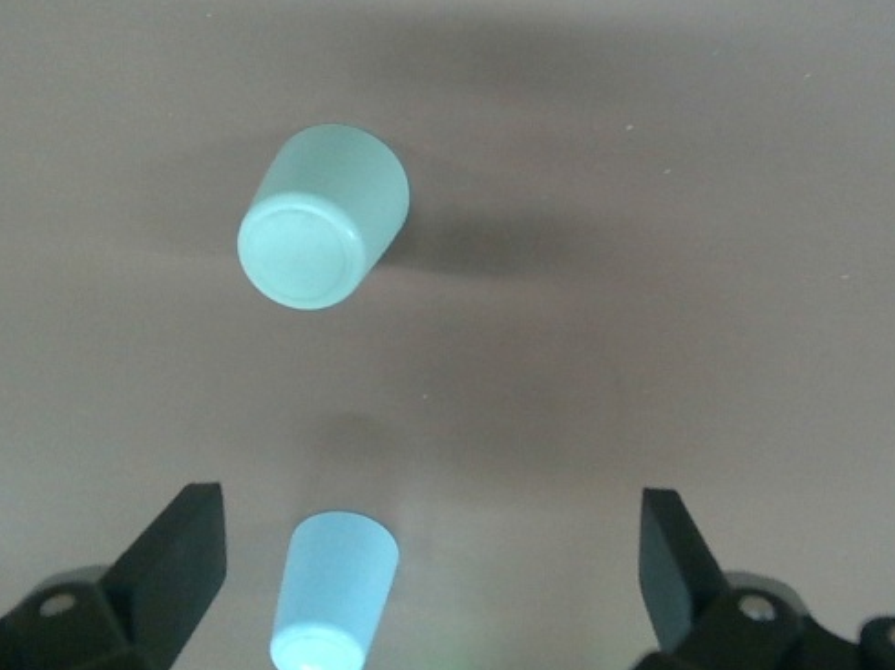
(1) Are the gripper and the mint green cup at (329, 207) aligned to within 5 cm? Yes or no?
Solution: no
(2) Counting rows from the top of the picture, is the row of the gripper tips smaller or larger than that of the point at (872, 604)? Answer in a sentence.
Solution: The row number is smaller for the gripper tips.
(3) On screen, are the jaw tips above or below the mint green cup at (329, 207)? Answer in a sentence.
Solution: In the 2D image, the jaw tips are below the mint green cup at (329, 207).
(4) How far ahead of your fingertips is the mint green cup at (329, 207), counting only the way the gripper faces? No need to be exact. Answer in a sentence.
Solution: I'd say 15 cm.
